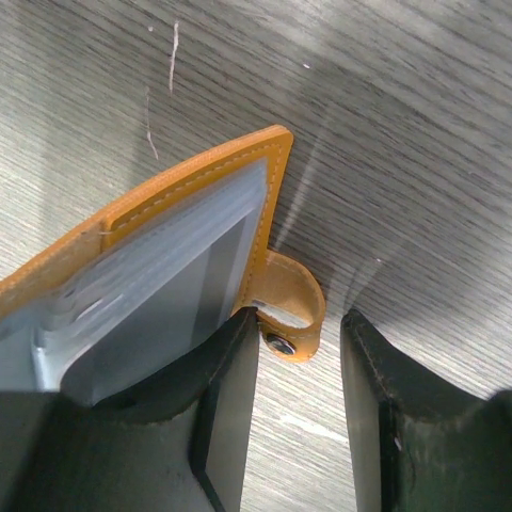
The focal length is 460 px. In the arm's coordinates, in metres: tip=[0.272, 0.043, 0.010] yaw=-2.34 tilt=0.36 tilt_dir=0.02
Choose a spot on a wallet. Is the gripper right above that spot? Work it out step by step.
Wallet: pixel (130, 290)
Going straight down, the gripper lands at: (296, 317)
Error right in the picture: about -0.026 m
Error up in the picture: about 0.039 m
Picture right, in the arm's axes = (cos(yaw), sin(yaw)) = (cos(-2.34), sin(-2.34)) = (-0.696, -0.718)
Picture up, in the arm's axes = (-sin(yaw), cos(yaw)) = (0.718, -0.696)
Move = error right * picture right + error up * picture up = -0.026 * (-0.696, -0.718) + 0.039 * (0.718, -0.696) = (0.046, -0.008) m
Goal = tip + move = (0.272, 0.043) + (0.046, -0.008) = (0.318, 0.035) m
Distance to move = sqrt(0.046^2 + (-0.008)^2) = 0.047 m
Lined up (within 0.02 m)? 0.047 >= 0.02, so no
